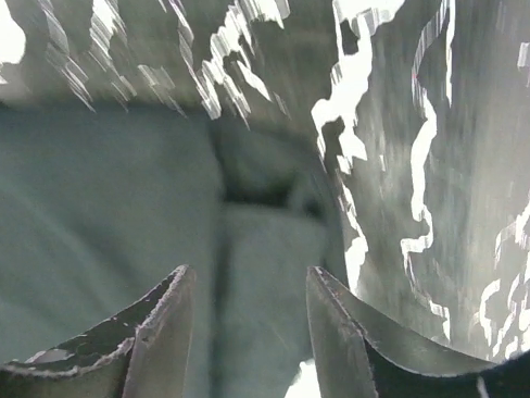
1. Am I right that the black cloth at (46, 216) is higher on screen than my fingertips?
yes
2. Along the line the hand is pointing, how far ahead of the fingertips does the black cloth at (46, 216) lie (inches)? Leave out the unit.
3.4
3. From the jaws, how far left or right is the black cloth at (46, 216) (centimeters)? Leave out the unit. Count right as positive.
-12.4
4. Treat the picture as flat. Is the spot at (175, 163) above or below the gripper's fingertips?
above
